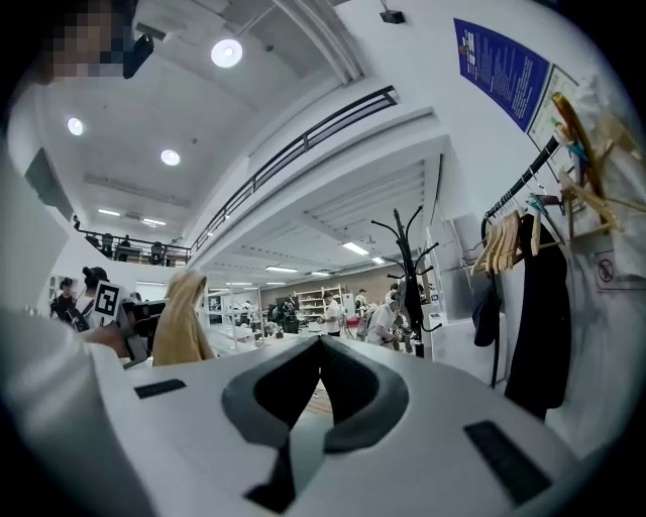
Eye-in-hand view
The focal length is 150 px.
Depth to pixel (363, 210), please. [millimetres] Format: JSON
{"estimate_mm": 2494}
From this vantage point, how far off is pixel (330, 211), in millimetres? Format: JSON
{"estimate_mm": 2430}
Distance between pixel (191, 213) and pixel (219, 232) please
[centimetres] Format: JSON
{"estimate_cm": 382.5}
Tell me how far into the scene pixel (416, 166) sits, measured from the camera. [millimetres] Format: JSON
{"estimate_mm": 1507}
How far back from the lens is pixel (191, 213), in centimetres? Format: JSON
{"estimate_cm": 460.7}
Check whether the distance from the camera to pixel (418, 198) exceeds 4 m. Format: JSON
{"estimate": false}
